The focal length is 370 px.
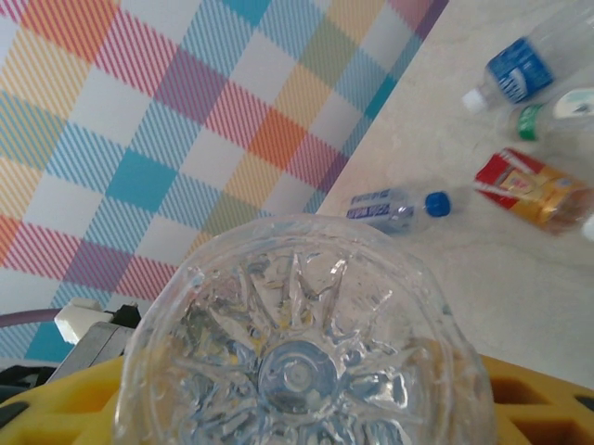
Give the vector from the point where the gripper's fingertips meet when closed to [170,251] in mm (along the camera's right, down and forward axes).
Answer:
(-229, 17, 584)

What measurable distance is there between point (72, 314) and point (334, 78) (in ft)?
1.952

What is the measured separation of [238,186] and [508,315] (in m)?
0.470

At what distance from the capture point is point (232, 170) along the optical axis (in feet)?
2.152

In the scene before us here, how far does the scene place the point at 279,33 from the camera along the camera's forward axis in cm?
58.8

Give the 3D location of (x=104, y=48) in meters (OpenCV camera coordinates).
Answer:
(-0.261, -0.243, 0.501)

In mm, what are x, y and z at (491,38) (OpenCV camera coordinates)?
(288, -269, 524)

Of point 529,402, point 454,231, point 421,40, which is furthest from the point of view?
point 421,40

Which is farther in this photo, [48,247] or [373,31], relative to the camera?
[373,31]

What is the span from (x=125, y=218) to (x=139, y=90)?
0.212 metres

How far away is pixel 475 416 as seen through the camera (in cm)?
5.7

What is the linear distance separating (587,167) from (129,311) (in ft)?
1.444

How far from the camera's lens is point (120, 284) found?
2.184 ft

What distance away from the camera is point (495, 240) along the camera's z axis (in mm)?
420

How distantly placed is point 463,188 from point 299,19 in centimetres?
37.6

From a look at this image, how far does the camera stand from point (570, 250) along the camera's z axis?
35.9 cm

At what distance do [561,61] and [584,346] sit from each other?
0.308 metres

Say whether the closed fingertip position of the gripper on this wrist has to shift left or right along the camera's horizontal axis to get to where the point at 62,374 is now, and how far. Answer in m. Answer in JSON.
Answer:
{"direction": "left", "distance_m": 0.100}

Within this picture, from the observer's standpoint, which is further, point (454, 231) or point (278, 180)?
point (278, 180)

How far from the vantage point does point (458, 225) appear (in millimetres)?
462

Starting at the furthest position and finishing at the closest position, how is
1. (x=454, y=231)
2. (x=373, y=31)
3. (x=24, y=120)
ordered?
(x=373, y=31) > (x=24, y=120) > (x=454, y=231)

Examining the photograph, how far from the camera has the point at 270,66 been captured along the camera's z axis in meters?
0.604

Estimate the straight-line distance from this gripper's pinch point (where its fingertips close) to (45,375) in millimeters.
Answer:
277

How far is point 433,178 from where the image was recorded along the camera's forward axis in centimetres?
51.6

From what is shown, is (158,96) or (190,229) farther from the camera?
(190,229)

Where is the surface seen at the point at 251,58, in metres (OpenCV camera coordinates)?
(-0.067, -0.267, 0.586)

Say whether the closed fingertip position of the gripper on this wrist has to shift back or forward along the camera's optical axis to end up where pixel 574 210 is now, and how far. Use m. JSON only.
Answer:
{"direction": "forward", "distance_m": 0.240}
